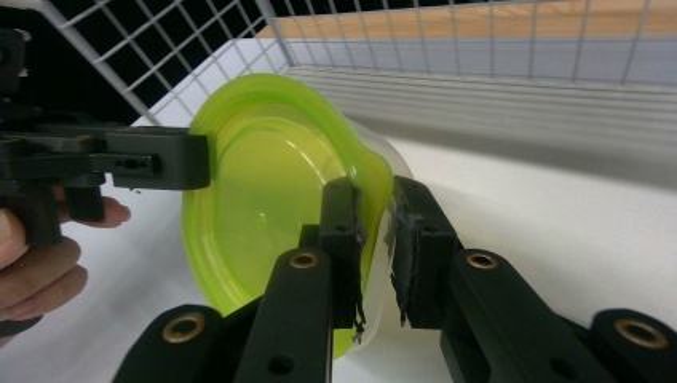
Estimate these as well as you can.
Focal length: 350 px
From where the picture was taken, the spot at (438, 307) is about 7.9 cm away.
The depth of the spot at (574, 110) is 20.8 cm.
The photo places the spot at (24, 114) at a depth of 16.6 cm.
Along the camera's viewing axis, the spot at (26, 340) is 27.0 cm out.
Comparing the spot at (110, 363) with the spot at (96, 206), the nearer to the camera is the spot at (96, 206).
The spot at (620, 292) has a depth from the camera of 14.3 cm.
